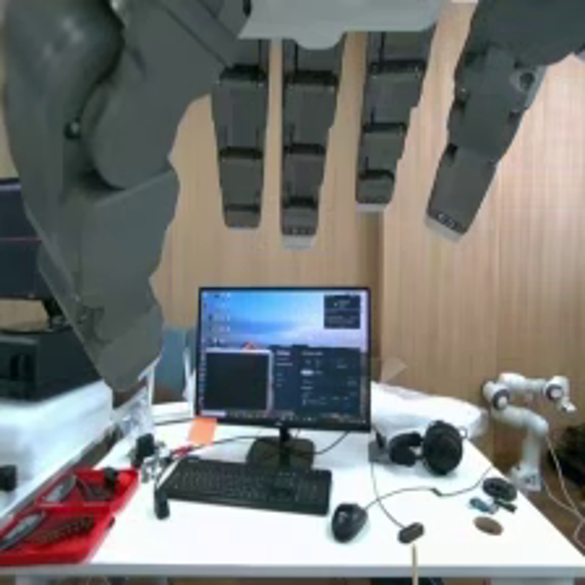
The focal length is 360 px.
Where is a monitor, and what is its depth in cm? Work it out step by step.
Location: (285, 361)
Edges: (199, 373), (369, 373)
Span in the image = 369 − 199 = 170 px
True span ≈ 52.1 cm
Distance from the camera = focal length × true span / span in the image = 360 × 52.1 / 170 = 110.3 cm
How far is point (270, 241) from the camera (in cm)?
281.3
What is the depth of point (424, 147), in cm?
248.0
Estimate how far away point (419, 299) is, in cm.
252.5
